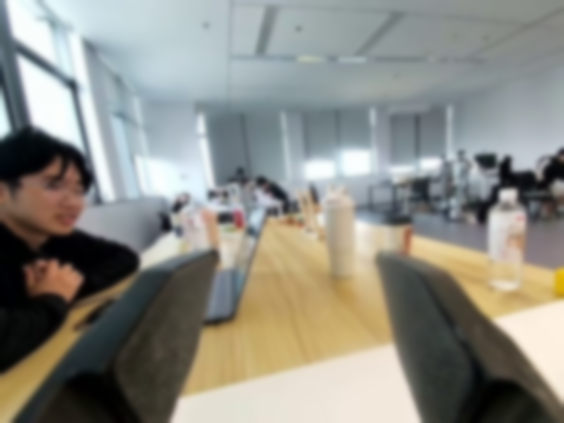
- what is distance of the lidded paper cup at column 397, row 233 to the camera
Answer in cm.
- About 62.7 centimeters
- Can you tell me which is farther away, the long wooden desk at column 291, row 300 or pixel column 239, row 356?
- The long wooden desk at column 291, row 300
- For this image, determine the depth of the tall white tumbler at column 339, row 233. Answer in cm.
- About 61.1 centimeters
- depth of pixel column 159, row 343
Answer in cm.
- About 6.3 centimeters
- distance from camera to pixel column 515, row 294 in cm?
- About 48.4 centimeters
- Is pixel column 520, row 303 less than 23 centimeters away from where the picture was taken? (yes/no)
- No
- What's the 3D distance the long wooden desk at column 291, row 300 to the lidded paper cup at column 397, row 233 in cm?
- About 29.5 centimeters
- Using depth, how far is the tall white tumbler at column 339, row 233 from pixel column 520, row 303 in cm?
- About 34.0 centimeters
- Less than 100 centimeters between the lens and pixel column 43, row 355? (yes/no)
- Yes
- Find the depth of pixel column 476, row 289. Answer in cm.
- About 51.4 centimeters
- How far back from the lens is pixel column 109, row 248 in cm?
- About 78.7 centimeters
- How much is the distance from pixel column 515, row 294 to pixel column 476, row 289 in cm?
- About 5.9 centimeters
